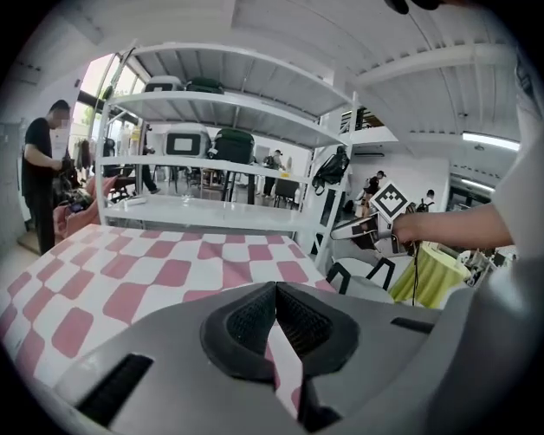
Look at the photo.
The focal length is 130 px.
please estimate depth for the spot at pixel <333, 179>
About 101.7 cm from the camera.
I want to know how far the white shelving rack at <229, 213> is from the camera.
It's roughly 106.9 cm from the lens.
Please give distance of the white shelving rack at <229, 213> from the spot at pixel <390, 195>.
~104.2 cm
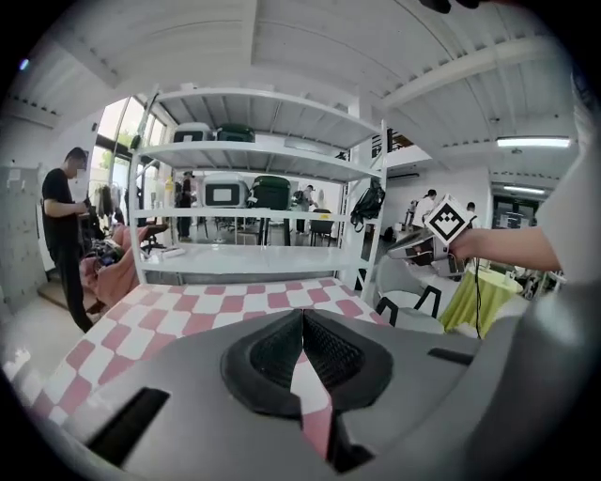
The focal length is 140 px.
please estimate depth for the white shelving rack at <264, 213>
About 89.9 cm from the camera.
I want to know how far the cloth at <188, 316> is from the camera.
It's roughly 28.9 cm from the lens.
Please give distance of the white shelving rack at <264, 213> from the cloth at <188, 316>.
~71.4 cm
